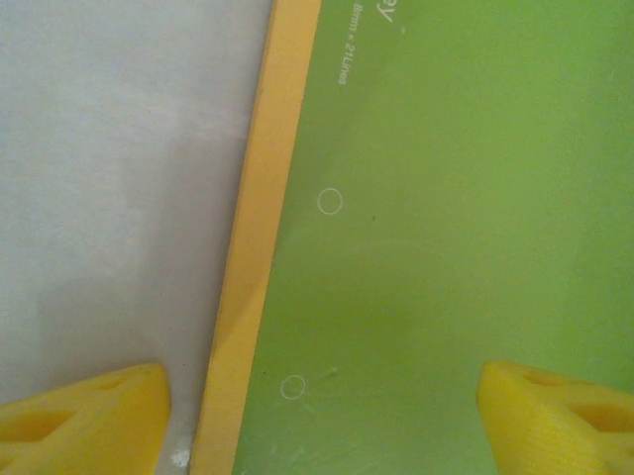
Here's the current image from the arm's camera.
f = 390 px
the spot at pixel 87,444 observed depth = 0.064 metres
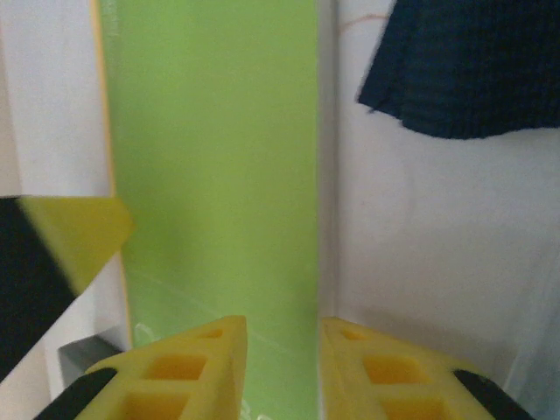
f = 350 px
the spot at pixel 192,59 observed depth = 0.130 metres
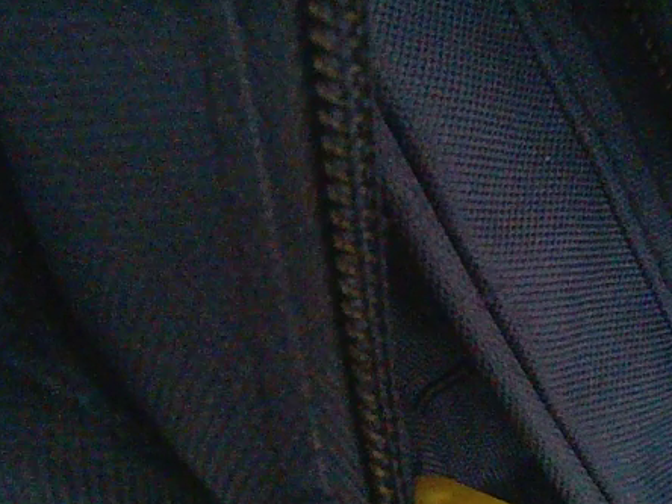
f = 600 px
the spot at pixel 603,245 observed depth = 0.091 metres
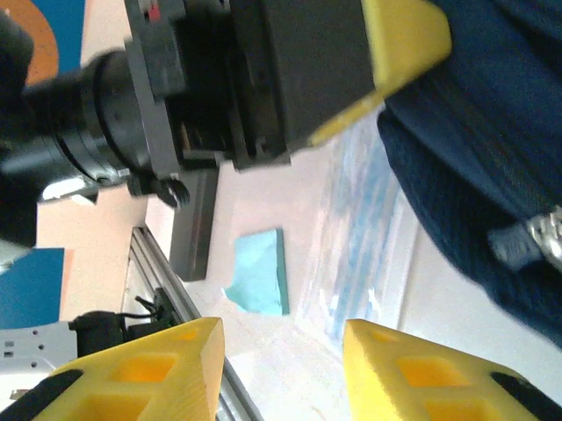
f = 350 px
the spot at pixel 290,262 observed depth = 0.303 metres
